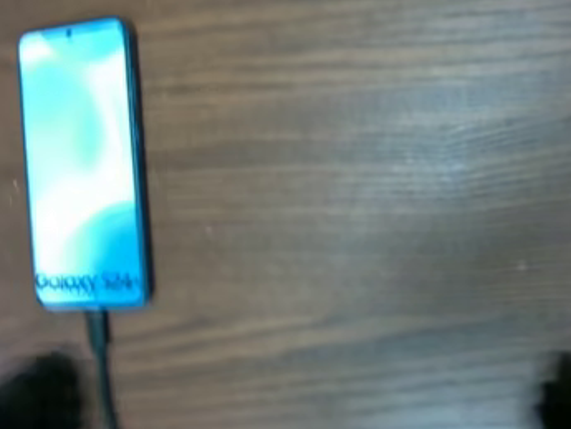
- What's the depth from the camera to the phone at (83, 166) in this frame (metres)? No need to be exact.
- 0.30 metres
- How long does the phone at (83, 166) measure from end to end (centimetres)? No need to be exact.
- 16 centimetres
